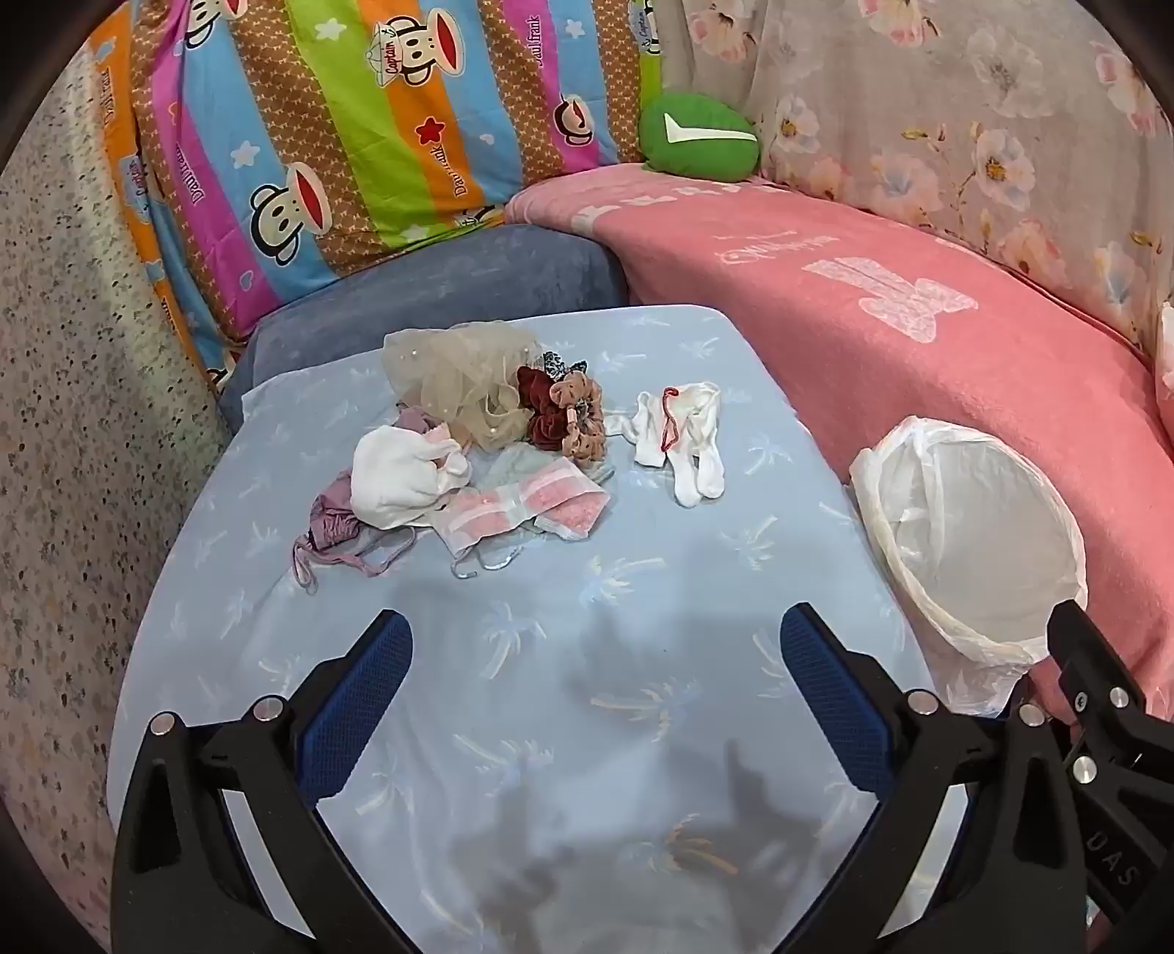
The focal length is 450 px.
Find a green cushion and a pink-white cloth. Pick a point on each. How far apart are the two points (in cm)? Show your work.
Green cushion: at (690, 133), depth ≈ 97.1 cm
Pink-white cloth: at (560, 494), depth ≈ 30.1 cm
Offset across the image ≈ 102.0 cm
Depth offset = 97.1 − 30.1 = 67.0 cm
Distance = √(offset across the image² + depth offset²) = √(102.0² + 67.0²) = 122.0 cm
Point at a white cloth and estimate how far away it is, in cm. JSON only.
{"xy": [397, 481], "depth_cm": 30.0}
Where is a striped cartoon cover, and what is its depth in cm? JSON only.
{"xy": [275, 164], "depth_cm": 56.3}
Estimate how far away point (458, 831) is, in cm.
17.6
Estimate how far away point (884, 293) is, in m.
0.475
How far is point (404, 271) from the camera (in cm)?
83.2
